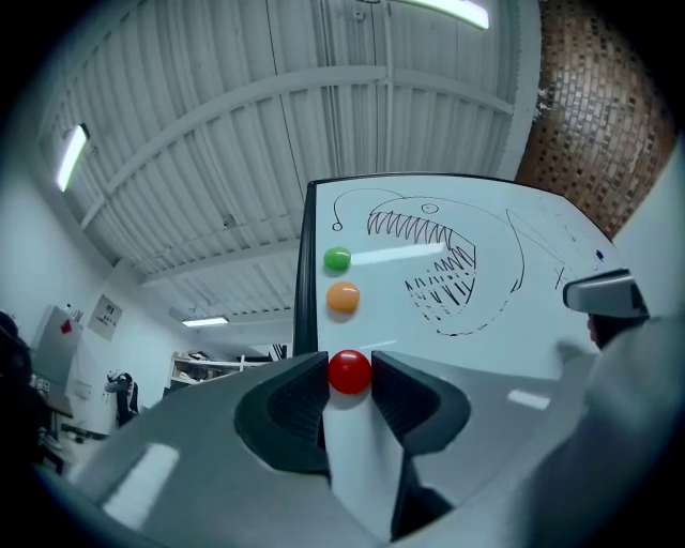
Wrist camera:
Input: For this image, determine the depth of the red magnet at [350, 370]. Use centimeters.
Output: 9.9 centimeters
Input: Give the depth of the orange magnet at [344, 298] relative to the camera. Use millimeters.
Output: 137 millimeters
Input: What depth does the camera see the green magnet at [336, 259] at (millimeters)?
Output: 168 millimeters
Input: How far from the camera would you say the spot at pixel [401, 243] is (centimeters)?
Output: 18.7 centimeters
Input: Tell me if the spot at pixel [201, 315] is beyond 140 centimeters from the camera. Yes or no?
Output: yes
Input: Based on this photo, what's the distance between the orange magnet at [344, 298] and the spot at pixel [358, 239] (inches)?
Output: 3.5 inches
